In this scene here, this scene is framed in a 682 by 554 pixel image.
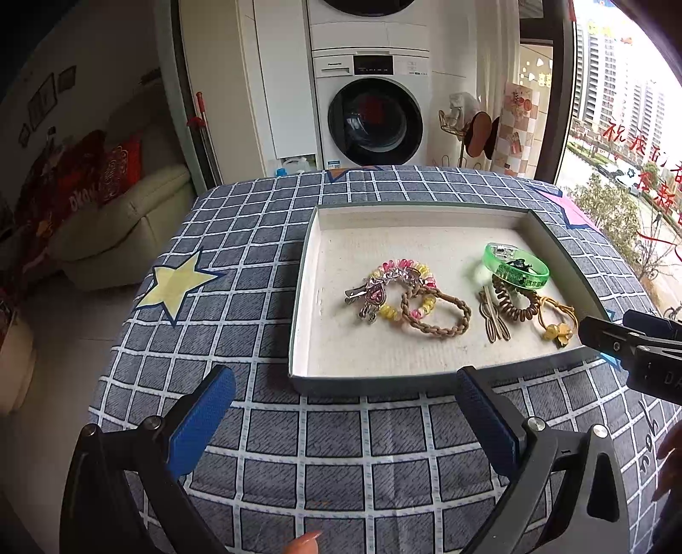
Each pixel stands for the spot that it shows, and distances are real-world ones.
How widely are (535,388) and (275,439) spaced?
0.202m

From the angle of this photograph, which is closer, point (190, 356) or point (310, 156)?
point (190, 356)

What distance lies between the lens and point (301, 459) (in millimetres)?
146

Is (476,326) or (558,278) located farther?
(558,278)

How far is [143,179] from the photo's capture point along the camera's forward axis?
803 mm

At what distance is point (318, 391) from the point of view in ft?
0.544

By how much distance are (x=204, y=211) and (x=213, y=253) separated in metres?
0.138

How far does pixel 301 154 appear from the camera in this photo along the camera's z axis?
131.9cm

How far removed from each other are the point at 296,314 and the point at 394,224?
0.179 meters

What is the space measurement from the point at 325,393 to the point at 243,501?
0.100 m

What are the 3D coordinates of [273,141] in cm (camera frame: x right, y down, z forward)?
(-38.9, -82.8, 124.8)

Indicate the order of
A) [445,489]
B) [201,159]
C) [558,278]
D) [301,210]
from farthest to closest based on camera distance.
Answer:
[201,159], [301,210], [558,278], [445,489]

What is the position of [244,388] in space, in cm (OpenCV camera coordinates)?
(-7.7, 7.5, 18.4)

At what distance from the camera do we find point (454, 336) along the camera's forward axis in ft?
0.652

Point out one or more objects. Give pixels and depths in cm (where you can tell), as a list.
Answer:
- brown spiral hair tie [516,305]
- shallow white tray [307,273]: 23.7 cm
- gold hairpin [495,320]: 20.3 cm
- braided brown tie [437,313]
- charm [559,324]: 18.7 cm
- pink-yellow spiral tie [388,313]

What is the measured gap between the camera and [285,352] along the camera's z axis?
0.204m

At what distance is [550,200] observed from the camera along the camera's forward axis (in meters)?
0.371

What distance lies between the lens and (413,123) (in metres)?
0.995
